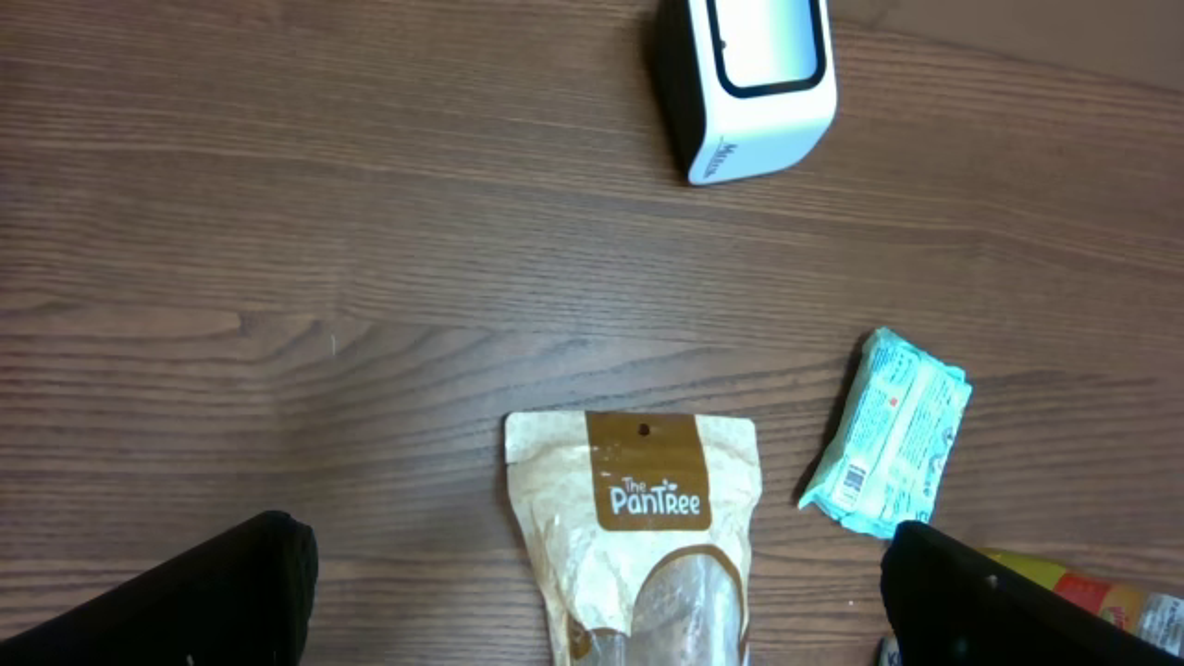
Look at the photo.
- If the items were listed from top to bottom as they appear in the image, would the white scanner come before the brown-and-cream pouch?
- Yes
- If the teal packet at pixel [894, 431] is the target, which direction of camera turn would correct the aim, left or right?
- Right
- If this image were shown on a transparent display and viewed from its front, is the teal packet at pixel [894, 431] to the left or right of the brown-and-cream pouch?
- Right
